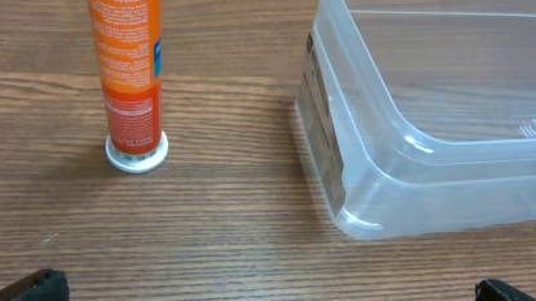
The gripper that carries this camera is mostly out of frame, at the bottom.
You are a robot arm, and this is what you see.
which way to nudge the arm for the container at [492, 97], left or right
right
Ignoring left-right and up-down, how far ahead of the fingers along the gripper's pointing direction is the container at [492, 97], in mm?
243
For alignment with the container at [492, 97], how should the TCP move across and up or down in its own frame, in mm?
175 to the right, 40 down
